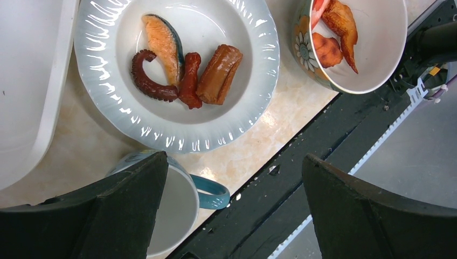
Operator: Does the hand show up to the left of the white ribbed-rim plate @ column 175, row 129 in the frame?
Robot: Nope.
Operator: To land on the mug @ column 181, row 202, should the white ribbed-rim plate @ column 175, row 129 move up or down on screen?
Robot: down
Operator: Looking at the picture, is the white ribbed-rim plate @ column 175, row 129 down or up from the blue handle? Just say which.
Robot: up
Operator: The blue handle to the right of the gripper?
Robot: Nope.
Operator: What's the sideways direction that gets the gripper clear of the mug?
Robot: right
